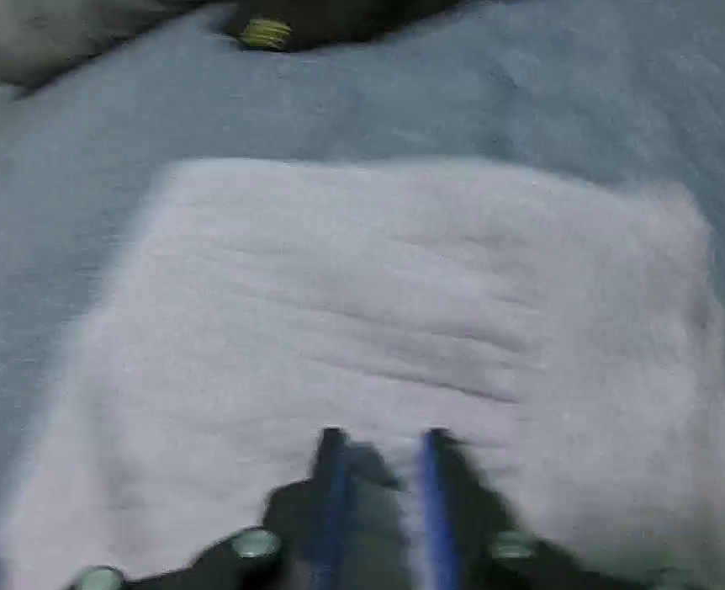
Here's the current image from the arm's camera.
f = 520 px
Input: Is the surface at (648, 61) farther from the camera than the surface at (114, 114), or is it the other way around? Return JSON.
Output: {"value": "surface at (114, 114)"}
Input: Depth check: which is nearer the camera, the surface at (225, 87) or the surface at (172, 74)? Return JSON.
Output: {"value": "surface at (225, 87)"}
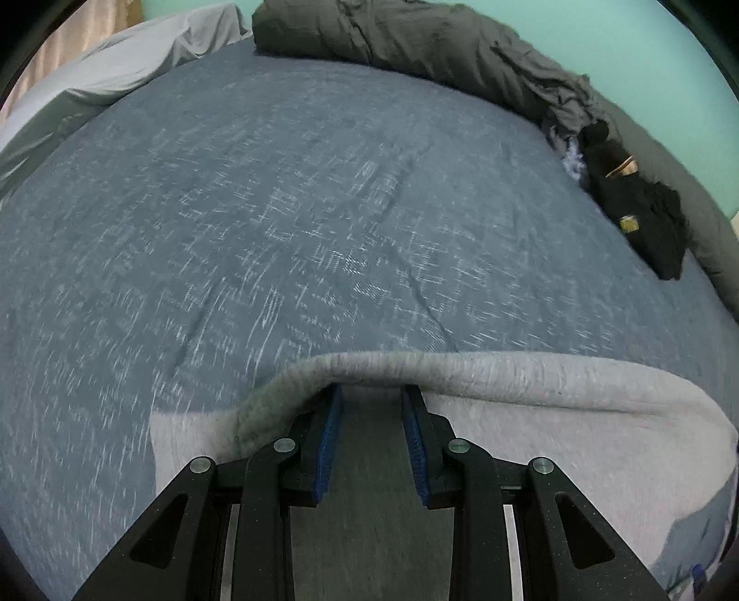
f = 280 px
Input: Is the surface at (305, 169) farther from the camera than the surface at (422, 154), or is it the other way around? Return JSON.
Output: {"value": "surface at (422, 154)"}
Input: Depth check: which is nearer the camera, the surface at (307, 96) or the surface at (511, 482)? Return JSON.
Output: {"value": "surface at (511, 482)"}
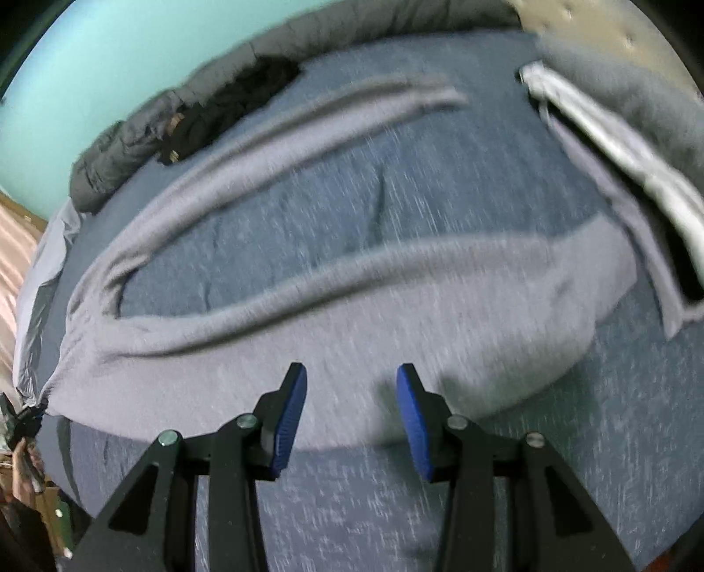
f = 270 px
Input: Is the surface at (193, 247) farther from the camera than the surface at (461, 385), or is it the other way around? Return JSON.
Output: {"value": "surface at (193, 247)"}
Input: Depth check: which is nearer the camera, the surface at (518, 312) or the surface at (381, 90)? Return JSON.
Output: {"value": "surface at (518, 312)"}
